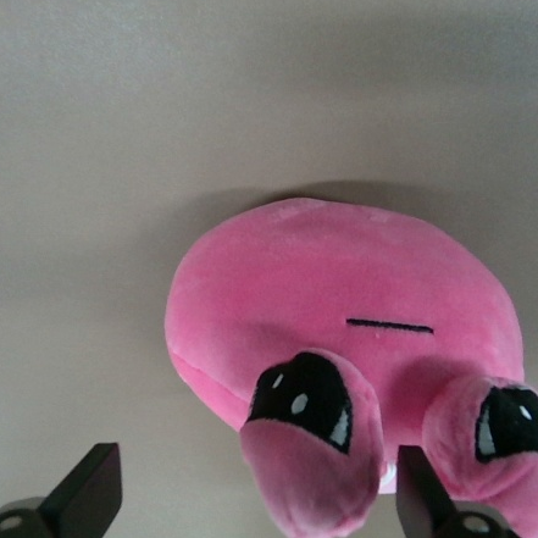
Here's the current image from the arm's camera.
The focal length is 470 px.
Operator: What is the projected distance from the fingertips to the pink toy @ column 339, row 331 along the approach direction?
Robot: 1.7cm.
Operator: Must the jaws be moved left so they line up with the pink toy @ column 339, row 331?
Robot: No.
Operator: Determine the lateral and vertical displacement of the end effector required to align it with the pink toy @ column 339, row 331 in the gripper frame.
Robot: 3.0cm right; 4.7cm up.
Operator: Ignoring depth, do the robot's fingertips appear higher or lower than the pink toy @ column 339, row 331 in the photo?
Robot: Lower.
